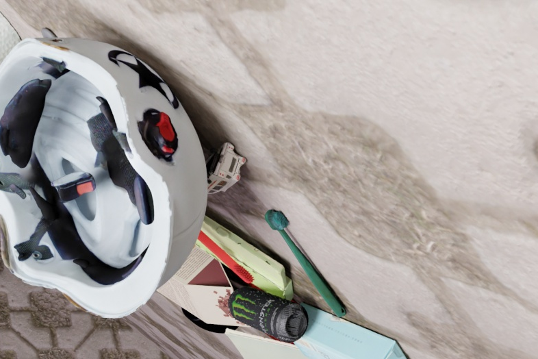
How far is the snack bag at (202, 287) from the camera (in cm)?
100.6
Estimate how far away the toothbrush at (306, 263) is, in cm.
73.2
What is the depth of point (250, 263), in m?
0.849
